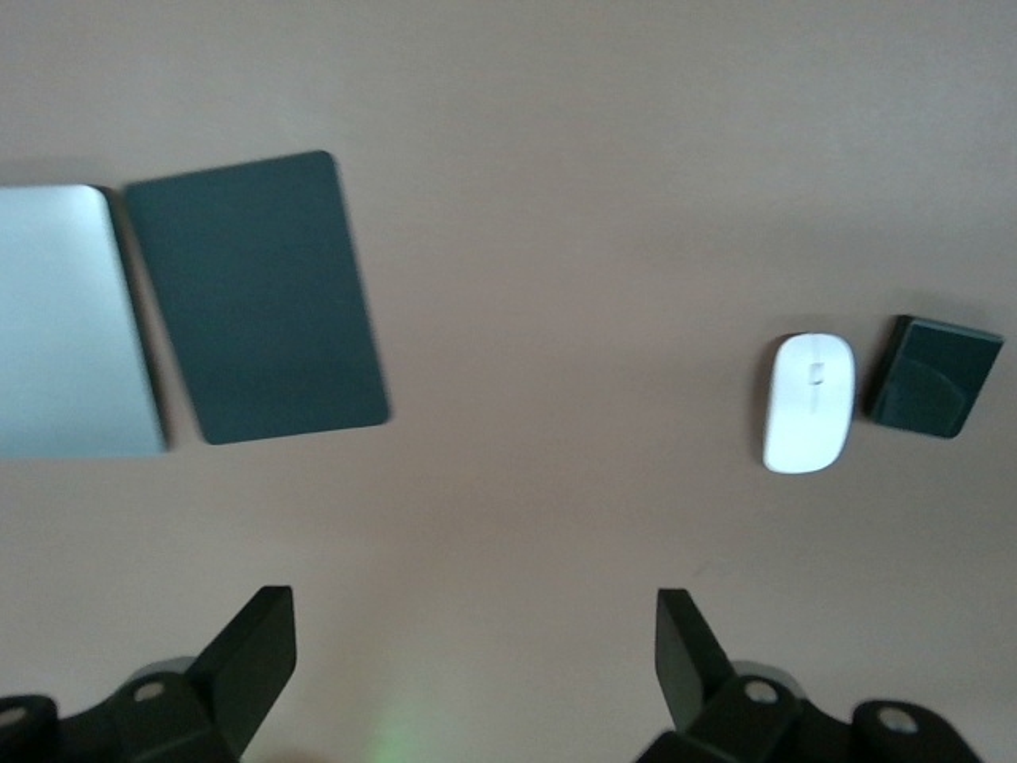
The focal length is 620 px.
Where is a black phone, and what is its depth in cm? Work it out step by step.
Pixel: (941, 375)
Endpoints: (909, 431), (949, 324)
Size in pixels = √((949 - 909)² + (431 - 324)²) = 114 px
Physical size ≈ 8.5 cm
Distance = focal length × physical size / size in pixels = 620 × 8.5 / 114 = 46.2 cm
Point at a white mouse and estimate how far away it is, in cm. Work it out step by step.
Pixel: (809, 401)
Endpoints: (767, 399), (852, 409)
Size in pixels = √((852 - 767)² + (409 - 399)²) = 86 px
Physical size ≈ 6.2 cm
Distance = focal length × physical size / size in pixels = 620 × 6.2 / 86 = 44.7 cm
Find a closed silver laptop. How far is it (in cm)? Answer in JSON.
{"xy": [72, 318], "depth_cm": 46.2}
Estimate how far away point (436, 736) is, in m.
0.602
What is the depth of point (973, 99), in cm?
40.5
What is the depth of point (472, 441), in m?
0.497
